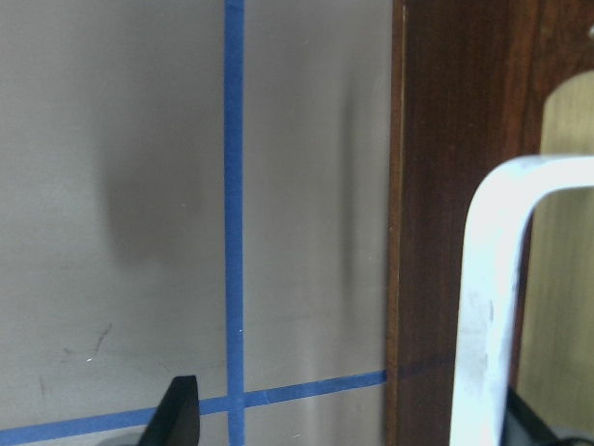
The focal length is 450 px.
(1) Can you tell how far the spot at (55, 86) is from the camera?
Solution: about 21.7 centimeters
(2) The spot at (559, 41) — depth?
Solution: about 16.9 centimeters
(3) Tell me the distance from the viewpoint to the spot at (120, 209).
Solution: about 23.9 centimeters
